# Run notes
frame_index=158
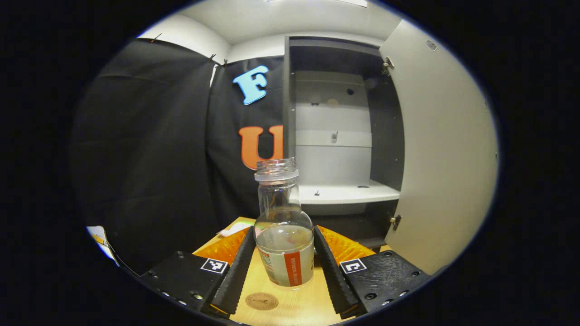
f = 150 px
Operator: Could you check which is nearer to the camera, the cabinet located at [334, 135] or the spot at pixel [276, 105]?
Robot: the cabinet located at [334, 135]
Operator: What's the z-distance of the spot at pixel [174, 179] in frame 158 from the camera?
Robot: 24.1 inches
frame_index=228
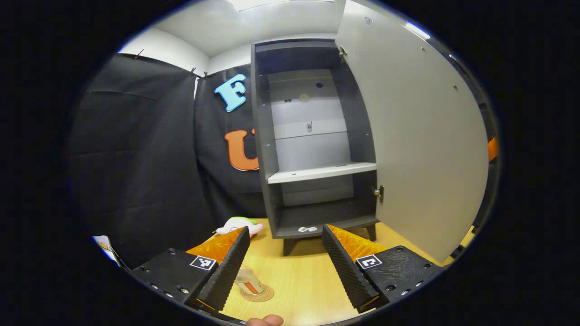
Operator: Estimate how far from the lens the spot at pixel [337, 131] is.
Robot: 23.7 inches
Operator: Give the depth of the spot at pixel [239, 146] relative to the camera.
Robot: 32.7 inches
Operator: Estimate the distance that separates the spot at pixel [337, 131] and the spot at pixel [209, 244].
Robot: 24.9 inches
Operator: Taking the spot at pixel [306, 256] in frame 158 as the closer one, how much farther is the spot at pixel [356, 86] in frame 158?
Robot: 17.0 inches
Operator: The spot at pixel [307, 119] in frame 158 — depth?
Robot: 22.4 inches
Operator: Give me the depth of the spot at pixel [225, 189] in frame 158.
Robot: 32.8 inches
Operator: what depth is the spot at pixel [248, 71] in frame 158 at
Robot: 32.0 inches
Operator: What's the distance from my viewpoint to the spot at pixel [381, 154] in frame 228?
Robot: 13.3 inches
